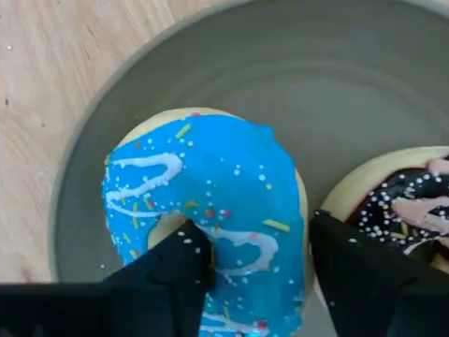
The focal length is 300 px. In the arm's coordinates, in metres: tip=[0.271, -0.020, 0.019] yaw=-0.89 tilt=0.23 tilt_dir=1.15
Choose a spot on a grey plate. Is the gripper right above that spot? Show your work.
Grey plate: at (380, 65)
Going straight down, the gripper lands at: (260, 221)
Gap right in the image: about 0.046 m
Gap up in the image: about 0.059 m
Image right, in the arm's axes = (cos(yaw), sin(yaw)) = (cos(-0.89), sin(-0.89)) = (0.629, -0.777)
Image up, in the arm's axes = (-sin(yaw), cos(yaw)) = (0.777, 0.629)
Move = gap right * image right + gap up * image up = 0.046 * (0.629, -0.777) + 0.059 * (0.777, 0.629) = (0.075, 0.001) m
Target = tip + move = (0.271, -0.020) + (0.075, 0.001) = (0.346, -0.019) m
Distance to move = sqrt(0.075^2 + 0.001^2) = 0.075 m
Lined up (within 0.02 m)? 0.075 >= 0.02, so no
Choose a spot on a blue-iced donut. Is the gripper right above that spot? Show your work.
Blue-iced donut: at (210, 220)
Going straight down, the gripper lands at: (260, 221)
Gap right in the image: about -0.015 m
Gap up in the image: about 0.007 m
Image right, in the arm's axes = (cos(yaw), sin(yaw)) = (cos(-0.89), sin(-0.89)) = (0.629, -0.777)
Image up, in the arm's axes = (-sin(yaw), cos(yaw)) = (0.777, 0.629)
Move = gap right * image right + gap up * image up = -0.015 * (0.629, -0.777) + 0.007 * (0.777, 0.629) = (-0.004, 0.016) m
Target = tip + move = (0.271, -0.020) + (-0.004, 0.016) = (0.267, -0.004) m
Distance to move = sqrt((-0.004)^2 + 0.016^2) = 0.016 m
Lined up (within 0.02 m)? 0.016 < 0.02, so yes
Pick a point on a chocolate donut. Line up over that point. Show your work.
Chocolate donut: at (437, 211)
Going straight down, the gripper lands at: (260, 221)
Gap right in the image: about 0.055 m
Gap up in the image: about 0.009 m
Image right, in the arm's axes = (cos(yaw), sin(yaw)) = (cos(-0.89), sin(-0.89)) = (0.629, -0.777)
Image up, in the arm's axes = (-sin(yaw), cos(yaw)) = (0.777, 0.629)
Move = gap right * image right + gap up * image up = 0.055 * (0.629, -0.777) + 0.009 * (0.777, 0.629) = (0.042, -0.037) m
Target = tip + move = (0.271, -0.020) + (0.042, -0.037) = (0.313, -0.057) m
Distance to move = sqrt(0.042^2 + (-0.037)^2) = 0.056 m
Lined up before the move (within 0.02 m)? 0.056 >= 0.02, so no
